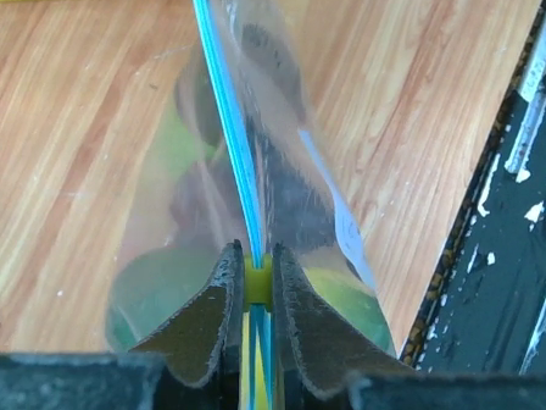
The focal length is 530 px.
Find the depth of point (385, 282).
36.5 cm
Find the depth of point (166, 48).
40.2 cm
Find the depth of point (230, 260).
13.1 cm
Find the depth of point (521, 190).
36.7 cm
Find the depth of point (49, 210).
39.0 cm
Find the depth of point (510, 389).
3.3 cm
